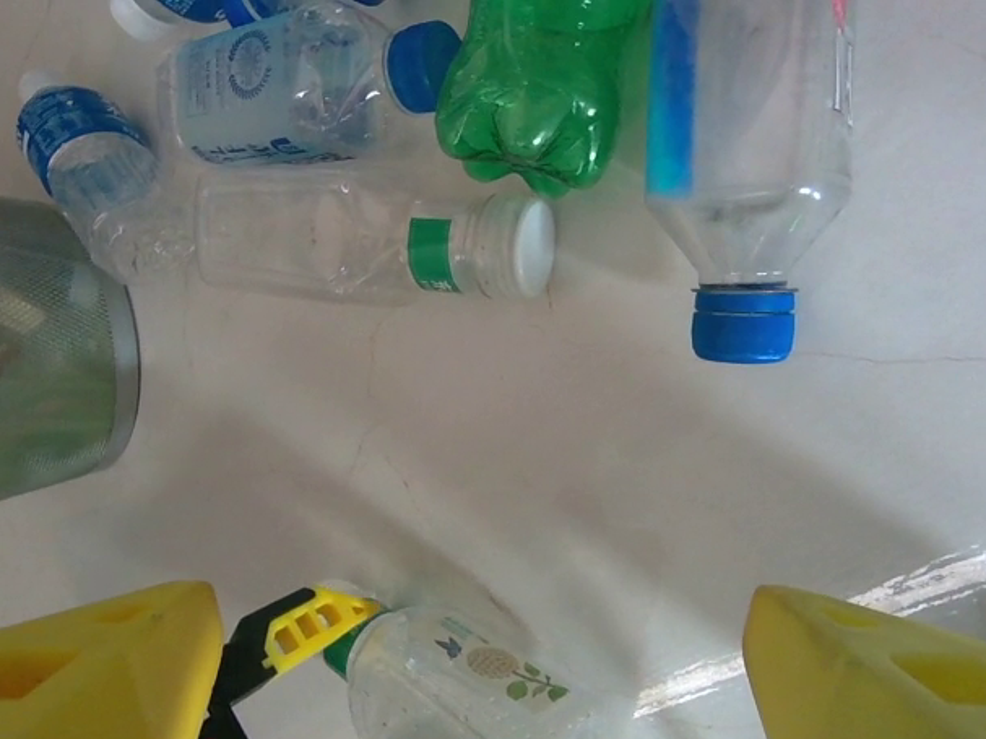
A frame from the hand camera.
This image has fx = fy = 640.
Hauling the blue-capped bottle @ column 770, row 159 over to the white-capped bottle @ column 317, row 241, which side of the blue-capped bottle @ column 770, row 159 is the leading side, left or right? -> left
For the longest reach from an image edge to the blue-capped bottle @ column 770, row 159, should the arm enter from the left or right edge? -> left
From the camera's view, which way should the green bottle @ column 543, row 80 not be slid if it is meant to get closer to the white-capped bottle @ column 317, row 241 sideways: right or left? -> right
